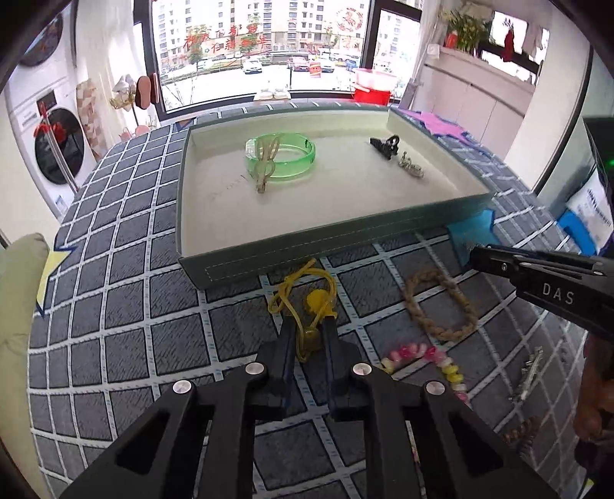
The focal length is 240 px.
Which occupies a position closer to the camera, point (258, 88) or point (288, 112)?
point (288, 112)

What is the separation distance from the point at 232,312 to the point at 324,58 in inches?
84.80

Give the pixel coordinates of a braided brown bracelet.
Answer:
(441,303)

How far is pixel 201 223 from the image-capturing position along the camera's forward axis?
173mm

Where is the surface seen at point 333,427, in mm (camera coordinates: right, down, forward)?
(12, 86, 102)

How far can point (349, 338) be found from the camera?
13.2 cm

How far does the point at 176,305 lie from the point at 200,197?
0.341 ft

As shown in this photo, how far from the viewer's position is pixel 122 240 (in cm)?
16.4

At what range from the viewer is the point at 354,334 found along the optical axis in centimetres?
13.4

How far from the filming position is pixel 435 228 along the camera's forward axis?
0.629 feet

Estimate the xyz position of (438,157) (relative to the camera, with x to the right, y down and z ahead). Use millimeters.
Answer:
(166, -135, 252)

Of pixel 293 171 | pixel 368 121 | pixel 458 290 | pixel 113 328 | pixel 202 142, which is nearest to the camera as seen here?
pixel 113 328

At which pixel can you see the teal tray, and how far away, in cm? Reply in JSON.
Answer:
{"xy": [345, 240], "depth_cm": 15.5}

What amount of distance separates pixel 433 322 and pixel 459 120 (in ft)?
6.29

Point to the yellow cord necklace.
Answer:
(307, 292)

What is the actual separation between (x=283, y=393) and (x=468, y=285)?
0.538ft

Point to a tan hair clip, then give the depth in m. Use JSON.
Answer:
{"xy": [265, 169], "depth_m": 0.197}

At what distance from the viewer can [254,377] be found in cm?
7.0

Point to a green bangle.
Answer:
(282,156)

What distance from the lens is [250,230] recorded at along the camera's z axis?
0.17 meters

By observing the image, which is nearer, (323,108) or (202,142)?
(202,142)

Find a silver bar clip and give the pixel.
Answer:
(528,374)

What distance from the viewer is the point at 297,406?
0.11 meters
